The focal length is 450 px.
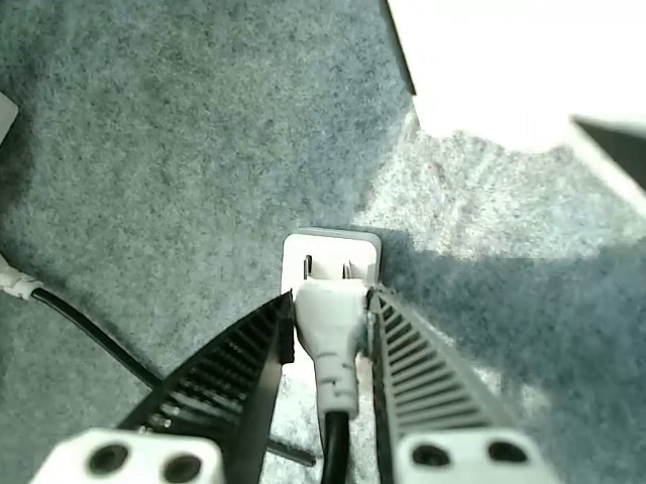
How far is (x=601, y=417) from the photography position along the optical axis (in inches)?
5.72

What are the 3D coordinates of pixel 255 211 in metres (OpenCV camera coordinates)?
(-0.022, -0.010, 0.152)

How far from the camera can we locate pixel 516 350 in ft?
0.478

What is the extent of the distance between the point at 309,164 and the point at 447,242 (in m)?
0.050

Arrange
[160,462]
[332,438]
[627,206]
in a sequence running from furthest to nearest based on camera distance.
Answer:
[627,206] > [332,438] > [160,462]

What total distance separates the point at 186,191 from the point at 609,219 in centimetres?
13.2

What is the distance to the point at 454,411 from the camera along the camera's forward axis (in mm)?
86

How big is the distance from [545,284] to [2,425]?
0.714 ft

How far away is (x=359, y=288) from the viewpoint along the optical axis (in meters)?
0.137

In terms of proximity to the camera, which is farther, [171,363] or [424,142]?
[171,363]

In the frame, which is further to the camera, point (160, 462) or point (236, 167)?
point (236, 167)

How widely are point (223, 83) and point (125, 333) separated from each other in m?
0.098

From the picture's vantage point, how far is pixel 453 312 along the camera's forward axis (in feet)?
0.482

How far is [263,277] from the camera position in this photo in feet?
0.512

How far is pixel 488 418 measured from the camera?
82 mm

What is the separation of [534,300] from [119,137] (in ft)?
0.480

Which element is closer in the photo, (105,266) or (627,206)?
(627,206)

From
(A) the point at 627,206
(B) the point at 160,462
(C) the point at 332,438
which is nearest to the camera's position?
(B) the point at 160,462

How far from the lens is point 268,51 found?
14.1 centimetres

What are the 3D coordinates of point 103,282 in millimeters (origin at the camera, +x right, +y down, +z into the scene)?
(-80, 15, 168)

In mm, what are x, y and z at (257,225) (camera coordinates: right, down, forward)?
(-22, -6, 153)

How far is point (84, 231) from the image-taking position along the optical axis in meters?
0.166

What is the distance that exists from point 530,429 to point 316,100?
4.98 inches
